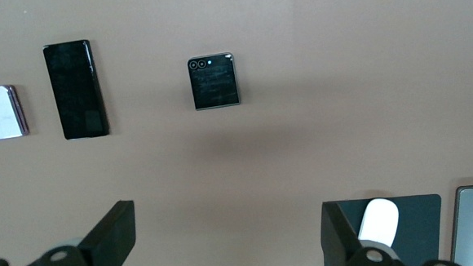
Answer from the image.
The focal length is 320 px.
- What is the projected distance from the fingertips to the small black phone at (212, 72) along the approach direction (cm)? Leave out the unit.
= 34
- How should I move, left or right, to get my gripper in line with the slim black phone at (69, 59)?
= left
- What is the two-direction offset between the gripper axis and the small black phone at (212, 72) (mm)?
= left 48; up 61
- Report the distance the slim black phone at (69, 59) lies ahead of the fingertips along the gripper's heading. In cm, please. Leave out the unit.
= 34
